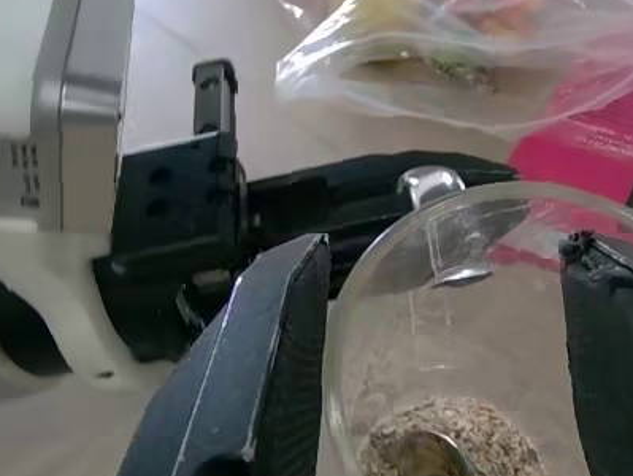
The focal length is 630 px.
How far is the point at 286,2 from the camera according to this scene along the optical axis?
0.450 m

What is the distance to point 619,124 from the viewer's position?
36.2 centimetres

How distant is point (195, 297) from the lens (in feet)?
0.523

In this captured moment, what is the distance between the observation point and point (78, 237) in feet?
0.471

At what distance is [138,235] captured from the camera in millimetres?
155

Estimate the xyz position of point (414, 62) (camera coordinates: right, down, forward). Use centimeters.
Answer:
(5.4, -9.7, 33.8)

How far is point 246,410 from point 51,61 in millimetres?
86

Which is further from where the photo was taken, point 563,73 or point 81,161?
point 563,73

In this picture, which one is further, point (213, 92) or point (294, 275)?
point (213, 92)

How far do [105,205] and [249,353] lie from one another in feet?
0.257

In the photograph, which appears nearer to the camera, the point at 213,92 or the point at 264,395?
the point at 264,395

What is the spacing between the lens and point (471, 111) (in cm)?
34.1

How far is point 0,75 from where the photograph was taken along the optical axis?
11.6cm

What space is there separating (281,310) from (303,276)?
0.013 meters

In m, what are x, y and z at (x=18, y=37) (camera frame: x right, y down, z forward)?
(-0.055, -0.037, 0.119)

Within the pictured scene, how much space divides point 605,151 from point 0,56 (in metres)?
0.319

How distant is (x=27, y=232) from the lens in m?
0.138
